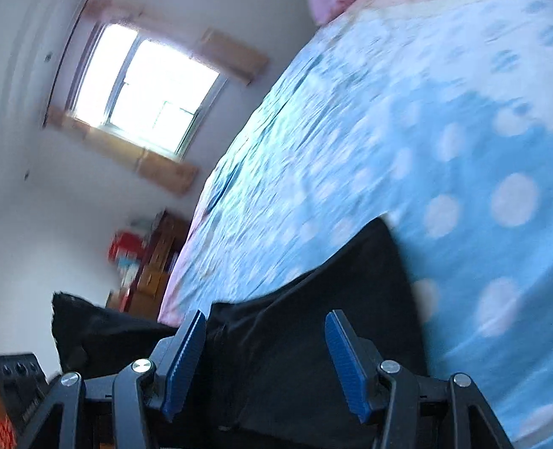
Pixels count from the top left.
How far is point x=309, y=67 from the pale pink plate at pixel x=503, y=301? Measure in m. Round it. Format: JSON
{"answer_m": null}
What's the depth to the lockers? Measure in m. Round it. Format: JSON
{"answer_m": null}
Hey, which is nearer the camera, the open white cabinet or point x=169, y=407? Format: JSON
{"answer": null}
